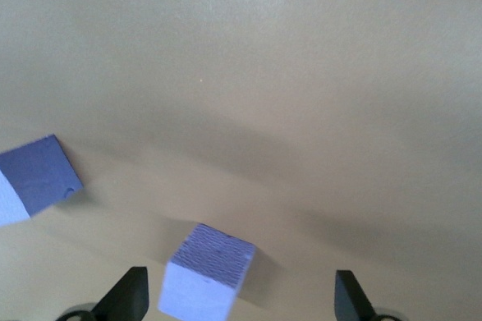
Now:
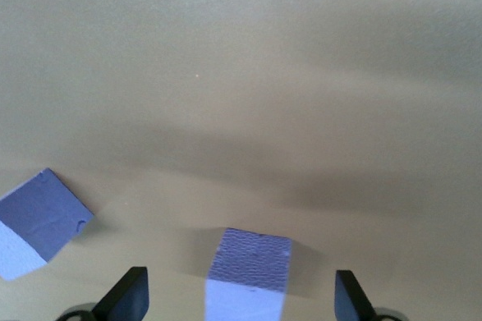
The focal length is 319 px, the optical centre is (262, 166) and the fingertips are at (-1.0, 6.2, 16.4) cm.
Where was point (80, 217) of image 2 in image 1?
[70, 184]
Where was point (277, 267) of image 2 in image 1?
[235, 266]
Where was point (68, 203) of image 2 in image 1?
[63, 169]
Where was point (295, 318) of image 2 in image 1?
out of view
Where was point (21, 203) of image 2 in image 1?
[22, 159]
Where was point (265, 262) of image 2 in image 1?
[226, 259]
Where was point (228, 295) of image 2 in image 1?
[185, 282]
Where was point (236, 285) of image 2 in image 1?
[193, 273]
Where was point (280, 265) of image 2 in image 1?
[238, 265]
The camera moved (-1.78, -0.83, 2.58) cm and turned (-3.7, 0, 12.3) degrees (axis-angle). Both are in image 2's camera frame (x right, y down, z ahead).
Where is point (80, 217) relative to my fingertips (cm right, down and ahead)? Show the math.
Same point in image 1: (70, 184)
Lens distortion: small
With the camera's turn undone = (70, 184) rotated by (3.7, 0, -12.3) degrees = (77, 204)
Parallax in y = 204 - 217 = -13 px
Pixels from centre = 204 - 166 = 38 px
Depth = (focal length * move down - pixels from centre * move ahead) / parallax = (319 * (-0.83) - 38 * 2.58) / (-13) = (-264.77 - 98.04) / (-13) = -362.81 / (-13) = 27.9 cm
Right of the camera ~ -16.1 cm
Down from the camera ~ 4.5 cm
Offset = (right, down, depth) - fingertips = (-16.1, 4.5, 27.9) - (-1.0, 6.2, 16.4) = (-15.1, -1.7, 11.5) cm
Would the fingertips close on that exact spot? no
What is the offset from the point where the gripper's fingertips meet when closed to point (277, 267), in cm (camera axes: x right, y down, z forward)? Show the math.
Same point in image 1: (235, 266)
Lens distortion: small
With the camera's turn undone = (235, 266) rotated by (3.7, 0, -12.3) degrees = (255, 247)
Parallax in x = 255 - 277 = -22 px
Pixels from centre = 255 - 262 = -7 px
Depth = (focal length * move right - pixels from centre * move ahead) / parallax = (319 * (-1.78) - (-7) * 2.58) / (-22) = (-567.82 - (-18.06)) / (-22) = -549.76 / (-22) = 25.0 cm
Right of the camera = (x - centre x) * depth / focal length = (277 - 262) * 25.0 / 319 = 1.2 cm
Down from the camera = (y - centre y) * depth / focal length = (267 - 166) * 25.0 / 319 = 7.9 cm
Offset = (right, down, depth) - fingertips = (1.2, 7.9, 25.0) - (-1.0, 6.2, 16.4) = (2.2, 1.7, 8.6) cm
Would the fingertips close on that exact spot? no
